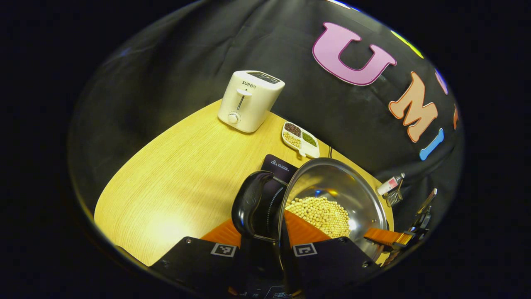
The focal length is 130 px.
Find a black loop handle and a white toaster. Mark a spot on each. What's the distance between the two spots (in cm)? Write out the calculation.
Black loop handle: pixel (249, 193), depth ~ 10.6 cm
White toaster: pixel (253, 90), depth ~ 25.7 cm
Gap in the image plane ~ 19.2 cm
Depth gap = 25.7 - 10.6 = 15.1 cm
Distance = sqrt(gap in the image plane**2 + depth gap**2) = sqrt(19.2**2 + 15.1**2) = 24.4 cm
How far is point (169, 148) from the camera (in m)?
0.211
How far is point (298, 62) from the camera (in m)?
0.351
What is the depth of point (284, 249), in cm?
6.7
